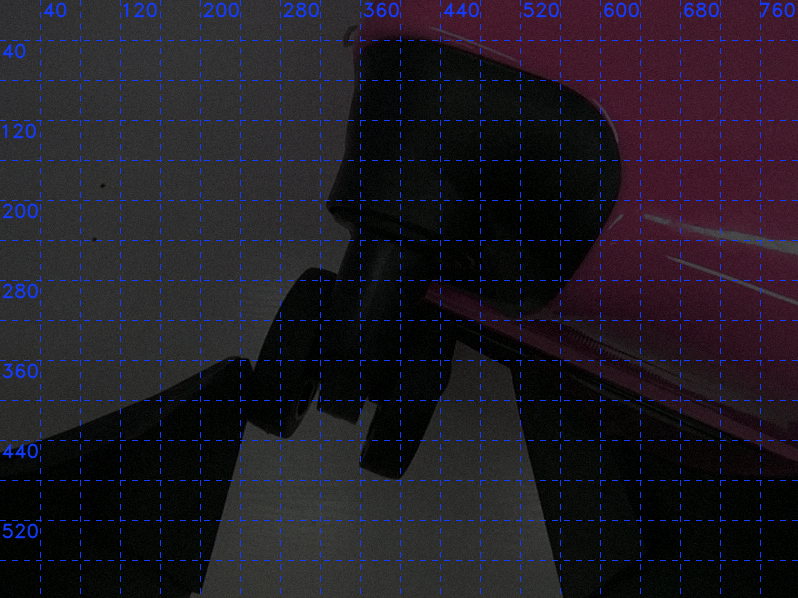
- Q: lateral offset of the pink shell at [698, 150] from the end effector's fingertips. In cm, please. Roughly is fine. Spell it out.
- right seven centimetres
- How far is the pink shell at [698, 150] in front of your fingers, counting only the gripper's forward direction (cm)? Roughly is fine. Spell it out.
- one centimetre
